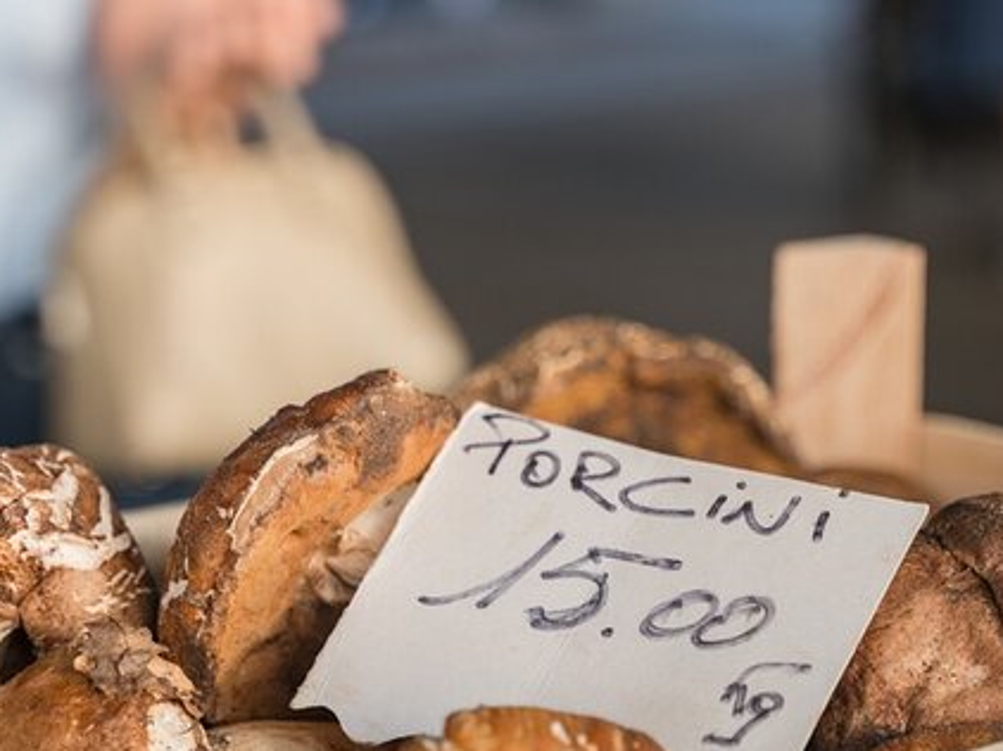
Operator: In terms of depth, which comes first from the camera: the wooden plank at pixel (849, 350) or the white cardboard sign at pixel (612, 600)?
Robot: the white cardboard sign
Operator: Give me the width of the wooden plank at pixel (849, 350), please.
Robot: 0.049 m
Operator: Q: distance between the white cardboard sign at pixel (612, 600) and the wooden plank at pixel (849, 350)?
Robot: 0.258 m
